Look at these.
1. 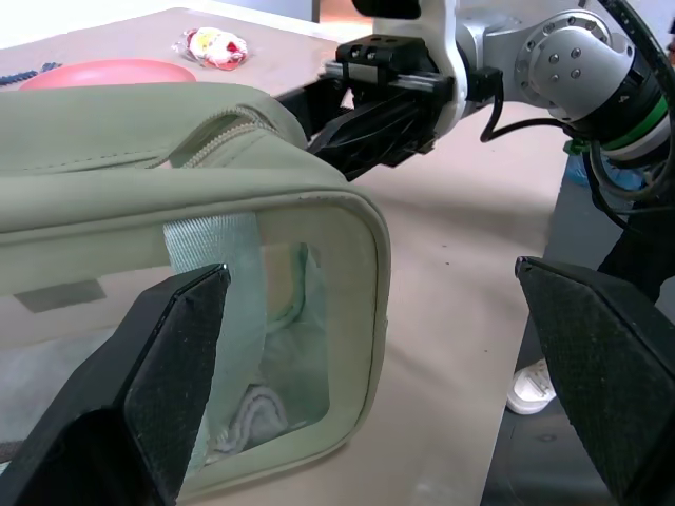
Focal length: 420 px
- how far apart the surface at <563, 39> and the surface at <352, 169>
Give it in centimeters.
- 15.4 cm.
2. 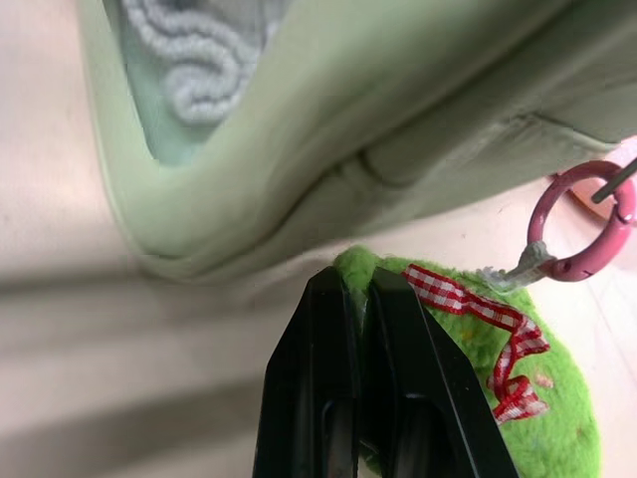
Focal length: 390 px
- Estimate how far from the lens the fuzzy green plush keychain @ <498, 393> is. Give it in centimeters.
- 8.8 cm.
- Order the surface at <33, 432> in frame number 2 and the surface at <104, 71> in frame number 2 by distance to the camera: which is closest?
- The surface at <33, 432> in frame number 2.
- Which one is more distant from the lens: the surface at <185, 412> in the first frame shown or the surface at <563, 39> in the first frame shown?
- The surface at <563, 39> in the first frame shown.
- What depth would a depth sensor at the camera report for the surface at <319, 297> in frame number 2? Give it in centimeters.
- 7.6 cm.
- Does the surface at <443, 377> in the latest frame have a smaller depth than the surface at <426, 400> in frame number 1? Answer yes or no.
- Yes.
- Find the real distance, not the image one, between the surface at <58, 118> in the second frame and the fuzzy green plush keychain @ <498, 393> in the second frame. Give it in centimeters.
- 12.6 cm.
